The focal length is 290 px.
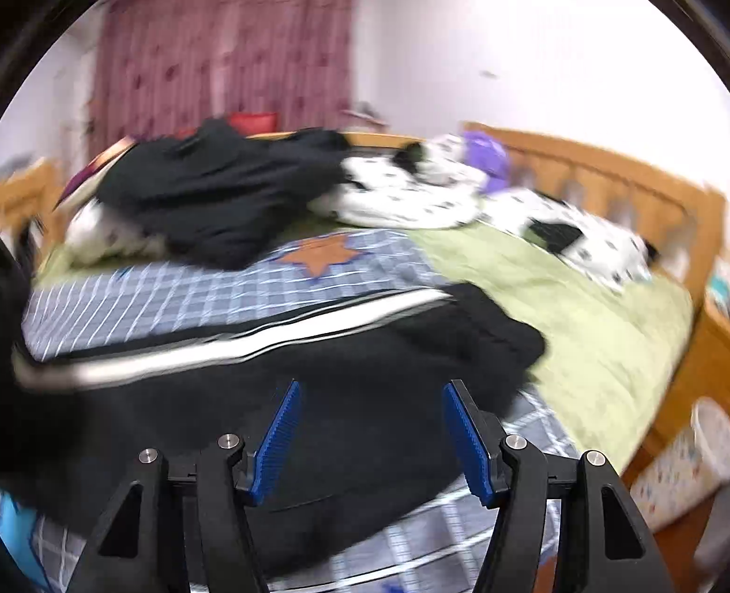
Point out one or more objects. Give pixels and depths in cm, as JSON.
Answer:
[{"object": "grey checked bedsheet", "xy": [178, 292], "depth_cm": 41.4}]

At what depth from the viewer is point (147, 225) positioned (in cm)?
43.3

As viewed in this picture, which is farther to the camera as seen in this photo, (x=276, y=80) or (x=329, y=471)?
(x=276, y=80)

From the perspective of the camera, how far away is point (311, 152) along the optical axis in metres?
0.61

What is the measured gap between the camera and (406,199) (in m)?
0.81

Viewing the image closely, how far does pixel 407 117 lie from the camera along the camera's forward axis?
180.4 centimetres

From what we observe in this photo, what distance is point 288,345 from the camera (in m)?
0.29

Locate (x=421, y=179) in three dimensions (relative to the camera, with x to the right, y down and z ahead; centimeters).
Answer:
(20.1, -42.5, 97.1)

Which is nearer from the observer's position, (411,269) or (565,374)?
(565,374)

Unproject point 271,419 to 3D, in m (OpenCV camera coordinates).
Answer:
(-0.031, 0.040, 0.084)

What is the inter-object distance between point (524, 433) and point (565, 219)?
877mm

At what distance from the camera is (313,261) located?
517 millimetres

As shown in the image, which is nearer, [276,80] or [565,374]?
[565,374]

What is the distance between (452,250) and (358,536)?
1.935 ft

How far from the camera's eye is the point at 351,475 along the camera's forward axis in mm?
184

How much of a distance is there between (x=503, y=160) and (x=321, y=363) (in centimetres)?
124.3

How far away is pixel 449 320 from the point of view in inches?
11.39

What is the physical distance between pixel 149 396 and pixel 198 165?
47.0cm
